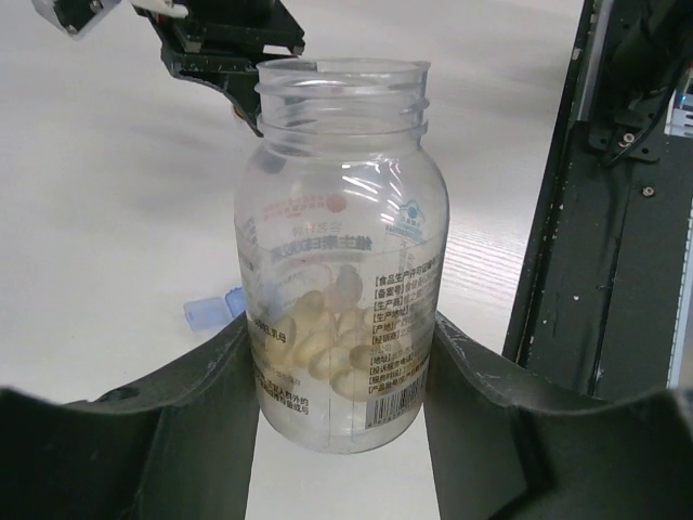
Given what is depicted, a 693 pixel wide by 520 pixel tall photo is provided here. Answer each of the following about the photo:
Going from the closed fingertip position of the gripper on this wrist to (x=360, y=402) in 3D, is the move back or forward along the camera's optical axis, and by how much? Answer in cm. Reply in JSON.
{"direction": "back", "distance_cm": 4.4}

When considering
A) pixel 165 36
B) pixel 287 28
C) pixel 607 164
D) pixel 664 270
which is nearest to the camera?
pixel 165 36

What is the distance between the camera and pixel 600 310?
0.39 meters

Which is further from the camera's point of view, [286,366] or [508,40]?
[508,40]

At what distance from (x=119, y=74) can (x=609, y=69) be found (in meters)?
0.55

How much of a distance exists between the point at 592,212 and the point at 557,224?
3.7 cm

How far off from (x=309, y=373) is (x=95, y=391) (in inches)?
15.94

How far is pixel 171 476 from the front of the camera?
0.222 feet

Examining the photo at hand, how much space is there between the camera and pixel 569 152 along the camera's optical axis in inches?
17.10

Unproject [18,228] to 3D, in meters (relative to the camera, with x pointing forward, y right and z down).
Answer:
(0.460, -0.364, -0.033)

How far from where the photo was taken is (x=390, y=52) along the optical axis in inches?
18.84

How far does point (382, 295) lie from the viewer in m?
0.10

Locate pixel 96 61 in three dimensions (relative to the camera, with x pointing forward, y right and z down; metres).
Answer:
(0.507, -0.305, -0.238)

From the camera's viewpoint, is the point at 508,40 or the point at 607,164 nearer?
the point at 607,164

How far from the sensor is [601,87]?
0.44 m

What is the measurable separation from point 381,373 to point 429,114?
406mm

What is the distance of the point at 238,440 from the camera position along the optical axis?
0.11 metres

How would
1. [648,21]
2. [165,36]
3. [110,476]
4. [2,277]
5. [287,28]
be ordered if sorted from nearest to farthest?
[110,476] → [165,36] → [287,28] → [648,21] → [2,277]

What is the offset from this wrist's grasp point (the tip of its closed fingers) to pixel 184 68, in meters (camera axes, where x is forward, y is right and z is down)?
(0.115, -0.102, -0.137)

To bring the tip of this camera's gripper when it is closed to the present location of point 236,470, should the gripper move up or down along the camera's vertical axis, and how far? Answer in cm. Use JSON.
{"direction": "down", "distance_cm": 3.5}

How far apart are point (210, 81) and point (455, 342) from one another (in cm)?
25.5

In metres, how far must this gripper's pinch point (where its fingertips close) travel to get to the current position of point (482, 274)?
0.29

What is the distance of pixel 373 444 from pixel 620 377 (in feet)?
1.16

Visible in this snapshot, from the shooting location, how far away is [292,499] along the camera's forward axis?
0.37 meters

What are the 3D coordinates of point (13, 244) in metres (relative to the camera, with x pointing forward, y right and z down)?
(0.456, -0.366, -0.015)

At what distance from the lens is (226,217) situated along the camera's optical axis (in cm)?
44.4
